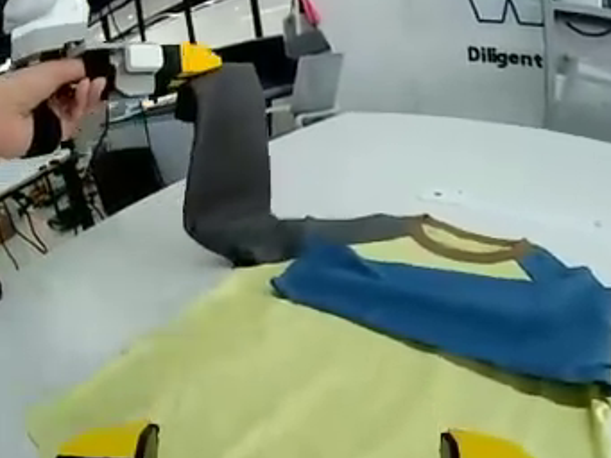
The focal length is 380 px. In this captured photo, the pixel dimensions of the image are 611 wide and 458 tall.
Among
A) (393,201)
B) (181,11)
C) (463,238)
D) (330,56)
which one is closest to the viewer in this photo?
(463,238)

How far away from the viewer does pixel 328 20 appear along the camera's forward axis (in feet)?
8.242

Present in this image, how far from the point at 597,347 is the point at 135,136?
2751 millimetres

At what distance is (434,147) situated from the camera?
0.721 metres

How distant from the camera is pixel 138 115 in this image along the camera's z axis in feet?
7.972

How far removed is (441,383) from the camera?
22.1 centimetres

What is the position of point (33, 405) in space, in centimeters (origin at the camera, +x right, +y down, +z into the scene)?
(-22.4, 14.1, 22.7)

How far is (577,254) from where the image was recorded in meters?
0.330

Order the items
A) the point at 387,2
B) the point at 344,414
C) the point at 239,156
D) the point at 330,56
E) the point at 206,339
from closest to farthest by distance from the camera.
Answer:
the point at 344,414
the point at 206,339
the point at 239,156
the point at 330,56
the point at 387,2

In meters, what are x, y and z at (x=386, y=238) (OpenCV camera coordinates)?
(0.086, 0.010, 0.397)

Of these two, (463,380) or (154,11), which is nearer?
(463,380)

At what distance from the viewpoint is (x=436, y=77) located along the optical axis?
2.415 meters

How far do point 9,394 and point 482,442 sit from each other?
0.359 metres

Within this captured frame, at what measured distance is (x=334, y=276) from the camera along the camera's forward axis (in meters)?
0.339

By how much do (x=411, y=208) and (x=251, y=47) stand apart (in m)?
3.424

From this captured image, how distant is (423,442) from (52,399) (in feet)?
0.912

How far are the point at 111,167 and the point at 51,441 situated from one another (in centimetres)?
265.6

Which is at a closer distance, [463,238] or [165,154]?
[463,238]

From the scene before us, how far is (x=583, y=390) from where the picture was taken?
18.7 cm

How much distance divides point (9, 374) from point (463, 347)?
398mm

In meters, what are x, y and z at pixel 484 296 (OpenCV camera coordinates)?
(0.148, 0.053, 0.285)

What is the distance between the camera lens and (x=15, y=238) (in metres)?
2.843
